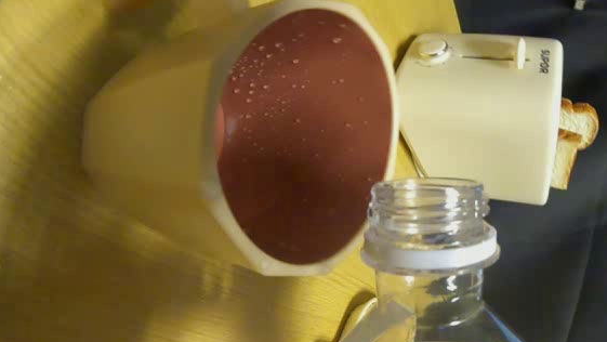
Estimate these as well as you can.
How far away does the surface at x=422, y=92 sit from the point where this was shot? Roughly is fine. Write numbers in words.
thirty centimetres
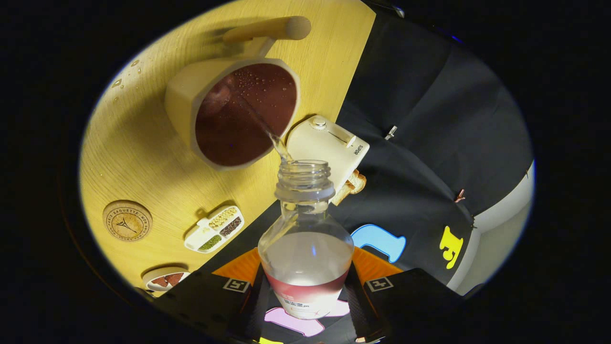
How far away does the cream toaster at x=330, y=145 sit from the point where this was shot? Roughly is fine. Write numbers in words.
thirty centimetres
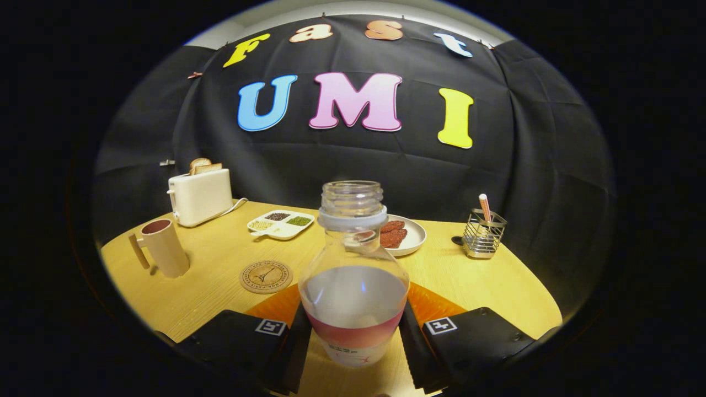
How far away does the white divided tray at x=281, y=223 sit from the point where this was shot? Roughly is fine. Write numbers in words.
forty-two centimetres
